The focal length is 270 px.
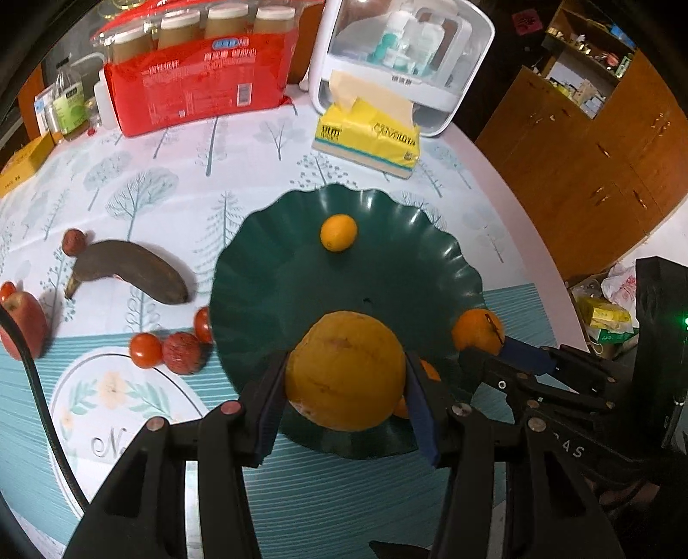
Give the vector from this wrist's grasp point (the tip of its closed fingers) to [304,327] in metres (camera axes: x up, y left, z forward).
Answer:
(0.008, 0.029, 0.069)

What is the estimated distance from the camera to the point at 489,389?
0.710 ft

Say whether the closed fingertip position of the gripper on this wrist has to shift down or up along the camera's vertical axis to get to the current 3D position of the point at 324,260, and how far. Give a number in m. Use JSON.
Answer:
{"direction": "up", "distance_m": 0.062}

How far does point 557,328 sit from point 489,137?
1.95m

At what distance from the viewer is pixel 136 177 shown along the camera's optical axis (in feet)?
0.76

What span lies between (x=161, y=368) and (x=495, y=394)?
29.8cm

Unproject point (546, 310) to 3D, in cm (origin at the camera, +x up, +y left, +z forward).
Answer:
(-2.7, -28.5, 28.8)

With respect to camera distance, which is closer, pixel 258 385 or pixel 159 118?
pixel 258 385

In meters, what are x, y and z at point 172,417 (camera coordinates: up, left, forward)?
(-0.093, 0.125, 0.148)

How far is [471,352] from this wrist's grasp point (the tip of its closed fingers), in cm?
8.5

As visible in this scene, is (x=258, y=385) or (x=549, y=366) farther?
(x=549, y=366)

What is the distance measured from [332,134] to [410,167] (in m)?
0.11

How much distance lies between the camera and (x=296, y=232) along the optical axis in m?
0.23

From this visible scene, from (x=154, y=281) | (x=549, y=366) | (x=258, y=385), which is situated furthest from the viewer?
(x=154, y=281)

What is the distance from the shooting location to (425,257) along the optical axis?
0.26m

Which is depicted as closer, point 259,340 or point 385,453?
point 385,453

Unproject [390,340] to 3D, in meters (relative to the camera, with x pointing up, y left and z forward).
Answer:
(-0.020, -0.019, 0.104)

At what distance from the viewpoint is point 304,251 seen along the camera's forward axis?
0.757 ft

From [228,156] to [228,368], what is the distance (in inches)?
10.24

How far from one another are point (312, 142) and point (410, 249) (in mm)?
193

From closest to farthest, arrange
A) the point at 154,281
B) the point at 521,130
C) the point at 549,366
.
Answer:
1. the point at 549,366
2. the point at 154,281
3. the point at 521,130

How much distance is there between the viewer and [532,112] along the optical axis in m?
1.10

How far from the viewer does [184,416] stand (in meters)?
0.15

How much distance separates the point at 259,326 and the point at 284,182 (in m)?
0.17

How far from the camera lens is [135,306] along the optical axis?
17.5cm

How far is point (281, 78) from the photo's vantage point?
305 millimetres

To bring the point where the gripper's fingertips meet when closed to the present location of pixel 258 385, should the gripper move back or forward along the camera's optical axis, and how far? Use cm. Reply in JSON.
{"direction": "back", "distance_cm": 4.1}
